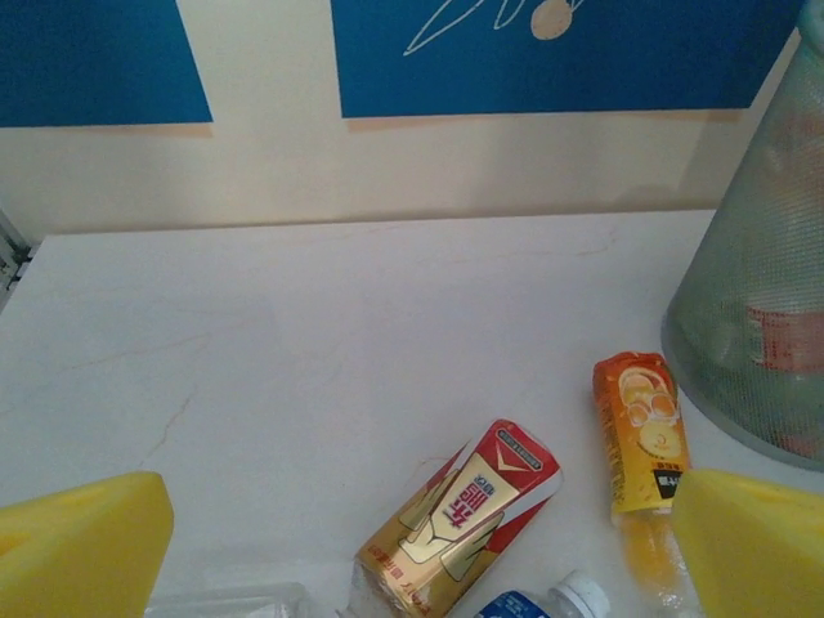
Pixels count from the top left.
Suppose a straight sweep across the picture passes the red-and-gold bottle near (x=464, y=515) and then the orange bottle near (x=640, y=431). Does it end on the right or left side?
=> Right.
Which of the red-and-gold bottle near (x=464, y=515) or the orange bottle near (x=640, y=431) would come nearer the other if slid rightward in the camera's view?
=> The red-and-gold bottle.
